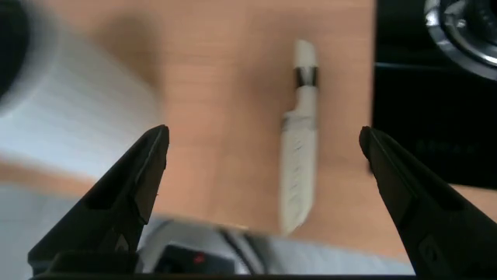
### Can you estimate how wide the knife @ (301, 155) actually is, in cm?
4

### Tell me the actual length of the knife @ (301, 155). [cm]
26

### Given the holder @ (70, 101) and the knife @ (301, 155), return the one farther from the camera.
knife

